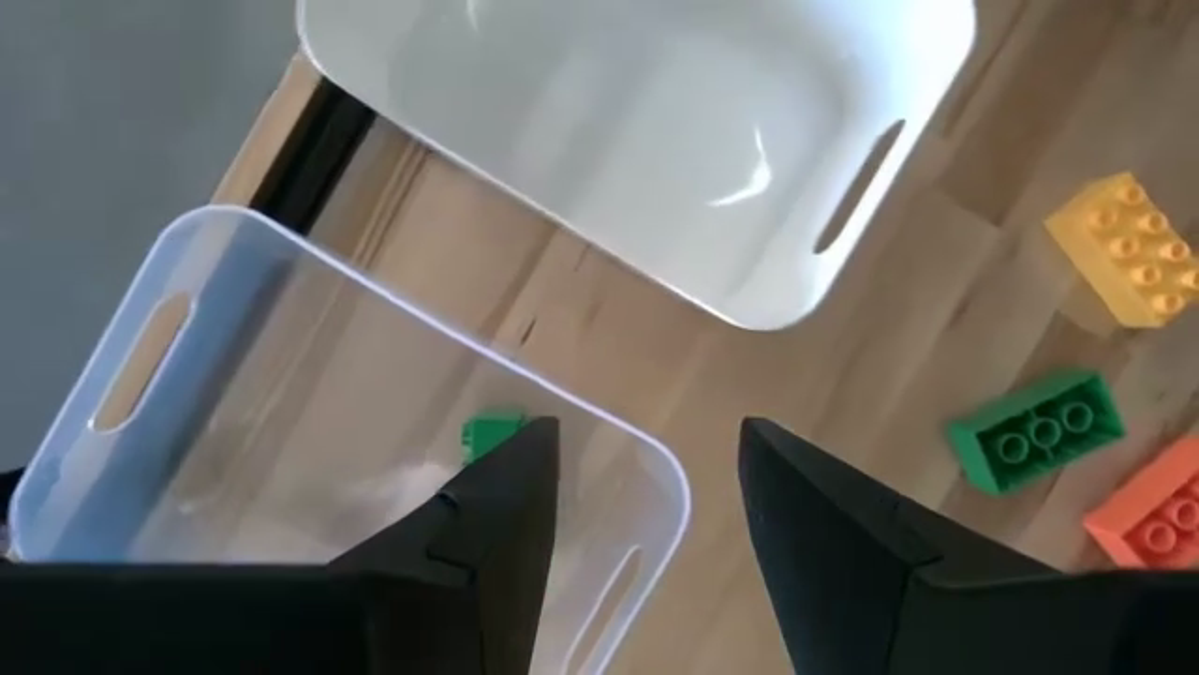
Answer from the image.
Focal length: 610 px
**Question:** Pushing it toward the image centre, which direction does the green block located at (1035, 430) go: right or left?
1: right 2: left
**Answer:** 2

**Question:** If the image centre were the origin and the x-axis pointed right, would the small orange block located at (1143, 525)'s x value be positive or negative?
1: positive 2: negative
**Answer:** 1

